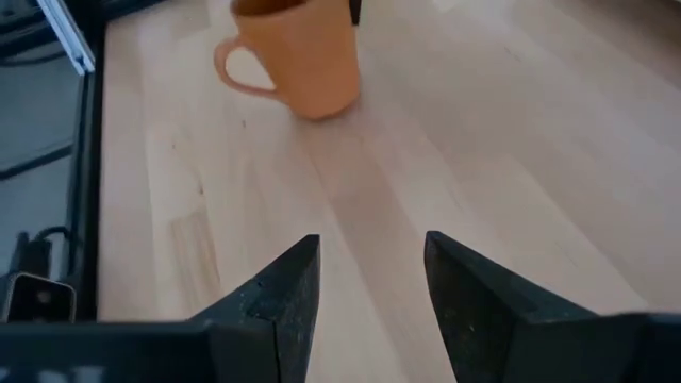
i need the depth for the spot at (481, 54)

31.7 centimetres

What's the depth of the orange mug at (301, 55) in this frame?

25.1 centimetres

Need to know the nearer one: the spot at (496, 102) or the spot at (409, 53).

the spot at (496, 102)

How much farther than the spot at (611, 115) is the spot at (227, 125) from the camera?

6.8 centimetres

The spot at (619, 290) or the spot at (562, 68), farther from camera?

the spot at (562, 68)

